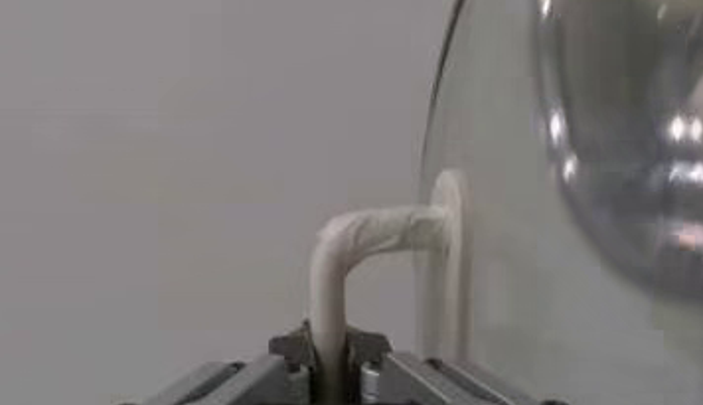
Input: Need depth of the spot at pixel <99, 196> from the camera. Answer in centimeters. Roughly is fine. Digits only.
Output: 51
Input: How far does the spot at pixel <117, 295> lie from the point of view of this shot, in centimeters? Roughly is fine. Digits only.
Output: 51
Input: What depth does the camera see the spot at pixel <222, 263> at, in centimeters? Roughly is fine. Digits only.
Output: 52
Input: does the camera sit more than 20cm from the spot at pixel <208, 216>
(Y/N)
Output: Y
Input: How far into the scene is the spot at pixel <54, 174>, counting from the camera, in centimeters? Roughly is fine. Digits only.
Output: 51
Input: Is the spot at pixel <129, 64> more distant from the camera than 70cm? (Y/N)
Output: N
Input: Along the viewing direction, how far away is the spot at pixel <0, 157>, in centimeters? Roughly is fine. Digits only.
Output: 50
